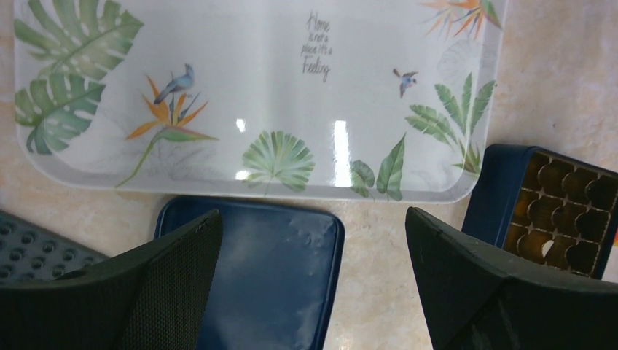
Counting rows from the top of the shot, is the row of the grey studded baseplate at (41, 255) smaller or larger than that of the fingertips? larger
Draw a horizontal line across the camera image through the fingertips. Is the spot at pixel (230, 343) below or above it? below
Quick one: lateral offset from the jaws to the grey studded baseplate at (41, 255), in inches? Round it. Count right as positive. -9
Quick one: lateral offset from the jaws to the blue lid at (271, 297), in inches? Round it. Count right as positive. -2
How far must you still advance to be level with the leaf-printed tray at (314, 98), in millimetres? 179
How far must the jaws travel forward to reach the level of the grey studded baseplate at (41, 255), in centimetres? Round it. 4
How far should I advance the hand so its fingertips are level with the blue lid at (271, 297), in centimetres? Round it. 4
